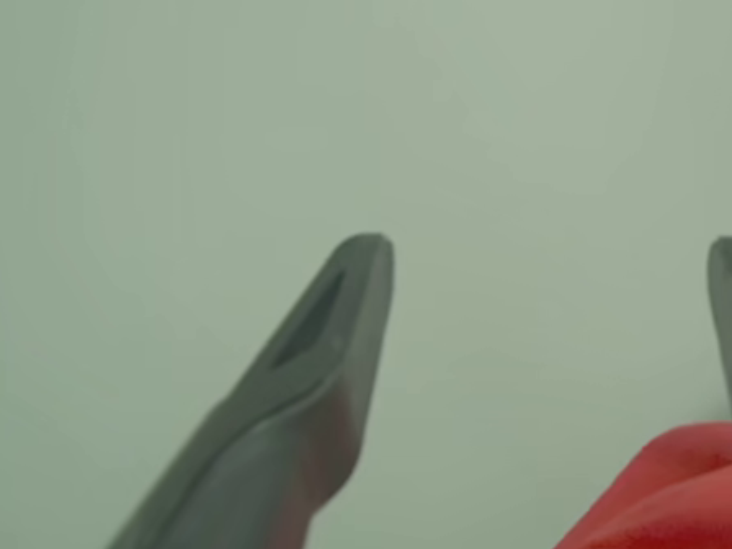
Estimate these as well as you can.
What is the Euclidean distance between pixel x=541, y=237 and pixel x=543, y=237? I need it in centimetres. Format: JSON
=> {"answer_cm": 0.2}
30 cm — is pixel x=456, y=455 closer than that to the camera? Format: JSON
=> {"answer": false}
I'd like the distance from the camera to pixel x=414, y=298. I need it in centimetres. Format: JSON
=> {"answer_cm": 54.2}
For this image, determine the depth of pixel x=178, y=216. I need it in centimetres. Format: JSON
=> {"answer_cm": 47.3}
